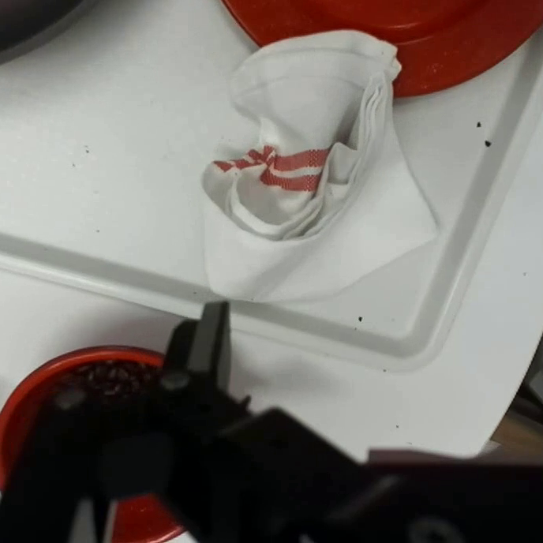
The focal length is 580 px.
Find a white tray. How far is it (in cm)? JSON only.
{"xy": [57, 153], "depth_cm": 38.8}
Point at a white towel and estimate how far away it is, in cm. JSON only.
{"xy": [316, 206], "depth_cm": 32.7}
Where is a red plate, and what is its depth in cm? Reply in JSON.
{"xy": [456, 19], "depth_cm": 37.5}
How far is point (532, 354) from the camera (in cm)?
45.9
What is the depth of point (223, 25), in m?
0.373
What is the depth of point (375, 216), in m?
0.407
